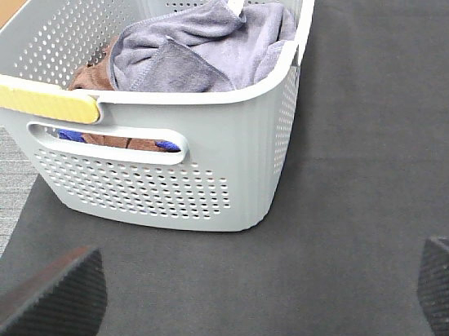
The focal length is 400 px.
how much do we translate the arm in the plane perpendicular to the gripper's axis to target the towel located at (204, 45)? Move 6.3 cm left and 3.3 cm up.
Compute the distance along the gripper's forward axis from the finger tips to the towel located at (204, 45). Around 42.5 cm to go.
